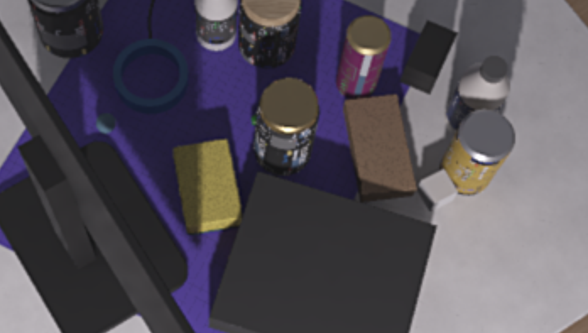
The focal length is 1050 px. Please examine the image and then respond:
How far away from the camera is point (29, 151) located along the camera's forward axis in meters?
1.01

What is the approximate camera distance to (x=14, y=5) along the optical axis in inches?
54.52

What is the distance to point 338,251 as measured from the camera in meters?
1.24

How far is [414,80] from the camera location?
4.463 feet

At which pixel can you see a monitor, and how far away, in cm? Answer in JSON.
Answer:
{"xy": [24, 220], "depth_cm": 126.6}

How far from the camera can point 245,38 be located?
1.32 m

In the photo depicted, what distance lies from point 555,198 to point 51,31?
661 mm

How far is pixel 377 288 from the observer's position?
4.019 ft

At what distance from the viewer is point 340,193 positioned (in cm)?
131.9

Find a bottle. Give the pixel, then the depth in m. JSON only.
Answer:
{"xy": [217, 10], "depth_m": 1.291}

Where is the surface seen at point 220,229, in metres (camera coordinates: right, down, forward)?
(-0.090, 0.076, 1.285)

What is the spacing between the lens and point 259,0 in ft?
4.16

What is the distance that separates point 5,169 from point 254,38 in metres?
0.35

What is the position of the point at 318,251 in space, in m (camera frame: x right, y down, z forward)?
(0.028, 0.099, 1.236)
